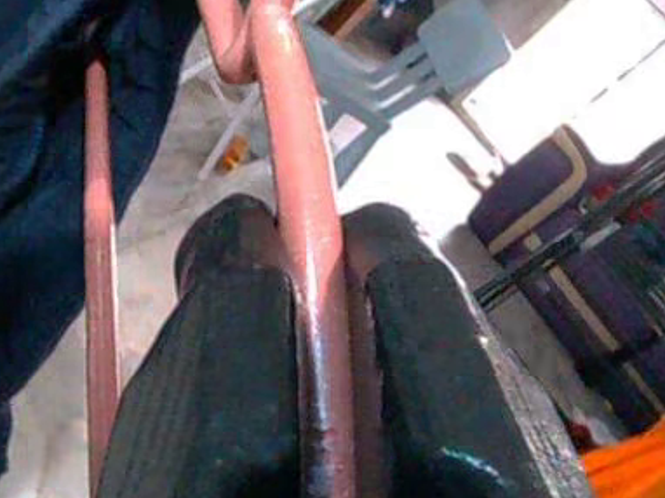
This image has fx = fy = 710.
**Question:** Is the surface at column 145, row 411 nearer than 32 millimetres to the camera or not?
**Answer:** no

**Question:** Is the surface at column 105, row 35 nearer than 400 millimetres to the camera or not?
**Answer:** yes

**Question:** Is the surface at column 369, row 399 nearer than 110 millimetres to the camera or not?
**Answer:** yes

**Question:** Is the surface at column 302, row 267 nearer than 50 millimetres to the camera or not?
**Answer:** no

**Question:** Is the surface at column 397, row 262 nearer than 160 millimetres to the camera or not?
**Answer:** yes

